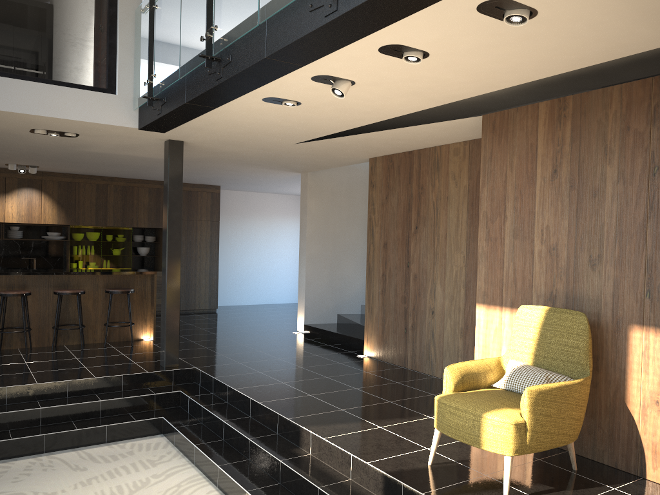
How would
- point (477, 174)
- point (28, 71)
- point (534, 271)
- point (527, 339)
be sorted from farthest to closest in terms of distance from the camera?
1. point (28, 71)
2. point (477, 174)
3. point (534, 271)
4. point (527, 339)

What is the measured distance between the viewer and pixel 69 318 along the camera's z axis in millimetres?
8023

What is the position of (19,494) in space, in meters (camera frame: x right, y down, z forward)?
(-2.48, 1.91, 4.58)

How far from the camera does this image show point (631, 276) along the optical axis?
12.9 ft

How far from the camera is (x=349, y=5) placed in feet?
9.28

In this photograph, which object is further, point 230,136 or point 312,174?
point 312,174

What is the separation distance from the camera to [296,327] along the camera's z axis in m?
10.2

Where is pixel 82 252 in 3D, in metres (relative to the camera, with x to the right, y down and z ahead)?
(-4.83, -0.05, 11.16)

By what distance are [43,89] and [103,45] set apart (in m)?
17.5

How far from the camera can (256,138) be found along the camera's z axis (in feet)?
21.3

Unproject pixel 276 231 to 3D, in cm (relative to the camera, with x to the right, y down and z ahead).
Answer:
(-132, -59, 1400)

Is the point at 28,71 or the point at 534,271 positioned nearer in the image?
the point at 534,271

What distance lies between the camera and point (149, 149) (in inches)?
297

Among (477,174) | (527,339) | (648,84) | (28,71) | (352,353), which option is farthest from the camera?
(28,71)

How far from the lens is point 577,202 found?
14.0ft

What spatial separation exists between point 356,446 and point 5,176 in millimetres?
8702

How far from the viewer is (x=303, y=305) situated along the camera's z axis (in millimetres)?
9587

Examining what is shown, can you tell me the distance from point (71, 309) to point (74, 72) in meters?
18.8

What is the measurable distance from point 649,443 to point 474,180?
10.5 ft

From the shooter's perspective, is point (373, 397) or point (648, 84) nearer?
point (648, 84)

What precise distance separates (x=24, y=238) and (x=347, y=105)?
861 centimetres

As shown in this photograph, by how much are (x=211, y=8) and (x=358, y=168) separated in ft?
19.1

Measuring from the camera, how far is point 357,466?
4073 millimetres
